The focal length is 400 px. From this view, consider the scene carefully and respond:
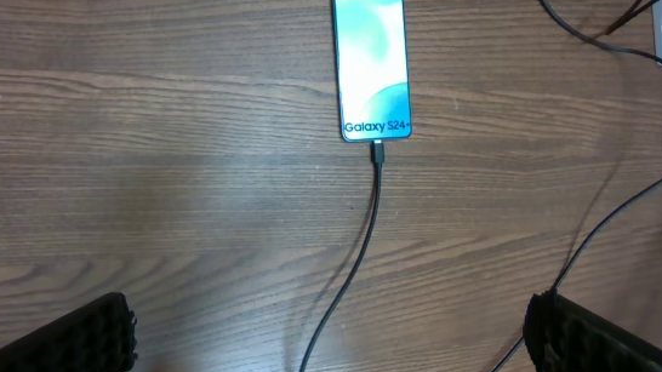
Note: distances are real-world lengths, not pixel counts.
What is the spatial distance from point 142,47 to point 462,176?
1.128 feet

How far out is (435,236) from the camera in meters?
0.430

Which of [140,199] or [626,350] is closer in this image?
[626,350]

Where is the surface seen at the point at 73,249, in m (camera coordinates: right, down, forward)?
(-0.219, 0.054, 0.329)

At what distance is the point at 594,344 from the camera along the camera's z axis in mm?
76

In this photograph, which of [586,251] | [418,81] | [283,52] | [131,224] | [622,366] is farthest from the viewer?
[586,251]

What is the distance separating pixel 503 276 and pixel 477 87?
21.7 centimetres

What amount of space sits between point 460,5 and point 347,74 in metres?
0.159

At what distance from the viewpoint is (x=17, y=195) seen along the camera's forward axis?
316 mm

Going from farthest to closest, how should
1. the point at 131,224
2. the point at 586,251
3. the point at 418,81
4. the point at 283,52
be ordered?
the point at 586,251 → the point at 418,81 → the point at 283,52 → the point at 131,224

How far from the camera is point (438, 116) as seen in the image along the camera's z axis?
425mm

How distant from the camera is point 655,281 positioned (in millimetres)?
527

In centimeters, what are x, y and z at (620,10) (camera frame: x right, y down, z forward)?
(36.4, -22.1, 49.5)

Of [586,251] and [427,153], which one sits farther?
[586,251]

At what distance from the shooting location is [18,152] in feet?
1.031

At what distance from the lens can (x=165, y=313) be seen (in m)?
0.353

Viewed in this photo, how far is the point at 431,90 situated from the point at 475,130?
7.0cm

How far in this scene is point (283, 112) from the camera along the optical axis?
376 millimetres

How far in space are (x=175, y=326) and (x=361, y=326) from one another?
0.182 metres

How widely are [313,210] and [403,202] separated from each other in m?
0.097

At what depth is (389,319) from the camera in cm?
41.8

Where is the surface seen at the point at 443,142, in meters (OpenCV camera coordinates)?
(0.121, -0.047, 0.428)
